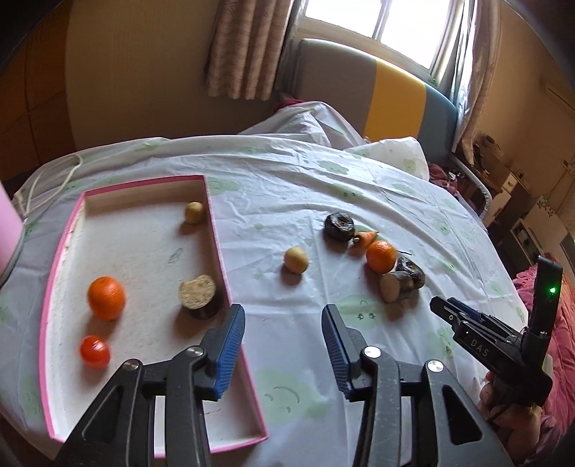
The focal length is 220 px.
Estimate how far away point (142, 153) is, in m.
0.32
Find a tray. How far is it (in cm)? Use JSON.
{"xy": [128, 232], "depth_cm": 22.0}
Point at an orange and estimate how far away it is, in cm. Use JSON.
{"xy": [106, 295], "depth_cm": 13.8}
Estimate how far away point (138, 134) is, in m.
1.00
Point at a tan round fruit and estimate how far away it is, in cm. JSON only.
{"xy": [296, 261], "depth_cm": 23.1}
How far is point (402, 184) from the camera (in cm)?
45.9
